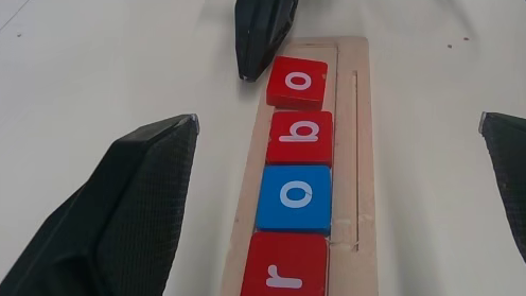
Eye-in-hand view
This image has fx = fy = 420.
The blue block near (296, 193) has a width of 0.031 m.
The distance from the camera to the blue block near (296, 193) is 0.181 m.
